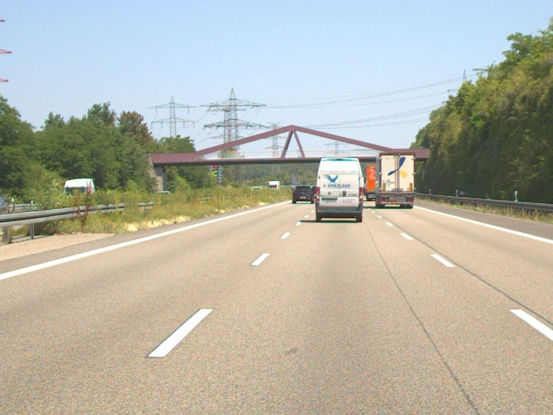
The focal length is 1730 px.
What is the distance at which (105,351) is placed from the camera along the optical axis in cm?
1590

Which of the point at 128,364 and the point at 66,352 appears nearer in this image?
the point at 128,364

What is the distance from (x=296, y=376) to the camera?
13.9 meters

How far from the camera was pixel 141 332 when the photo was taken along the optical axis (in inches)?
713

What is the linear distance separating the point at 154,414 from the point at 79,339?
5.76 meters

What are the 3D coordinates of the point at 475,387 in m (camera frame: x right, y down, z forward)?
(1.55, 1.39, 13.38)

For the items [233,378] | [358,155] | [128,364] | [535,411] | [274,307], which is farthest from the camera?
[358,155]

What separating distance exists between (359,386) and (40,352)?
3.72 m

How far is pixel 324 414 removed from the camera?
37.8ft

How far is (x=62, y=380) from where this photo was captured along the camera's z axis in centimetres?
1360

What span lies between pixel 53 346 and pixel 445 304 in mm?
7242

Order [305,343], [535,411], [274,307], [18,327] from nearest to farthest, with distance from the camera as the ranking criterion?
[535,411] < [305,343] < [18,327] < [274,307]

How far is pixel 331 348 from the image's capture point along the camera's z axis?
16.2 metres

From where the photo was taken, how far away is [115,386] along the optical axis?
521 inches

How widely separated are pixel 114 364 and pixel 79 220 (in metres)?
38.5

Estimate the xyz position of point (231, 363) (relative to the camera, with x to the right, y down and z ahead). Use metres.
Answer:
(-0.39, 1.33, 14.91)

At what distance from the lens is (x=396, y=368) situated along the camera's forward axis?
47.4 feet

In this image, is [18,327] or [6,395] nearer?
[6,395]

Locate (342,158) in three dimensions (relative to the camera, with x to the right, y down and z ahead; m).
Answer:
(2.78, -2.07, 72.48)

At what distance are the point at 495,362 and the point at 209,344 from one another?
121 inches

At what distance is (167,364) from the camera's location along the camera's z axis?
48.5 feet

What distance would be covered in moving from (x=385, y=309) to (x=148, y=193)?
51.4m

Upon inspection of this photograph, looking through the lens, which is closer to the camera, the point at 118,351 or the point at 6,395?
the point at 6,395
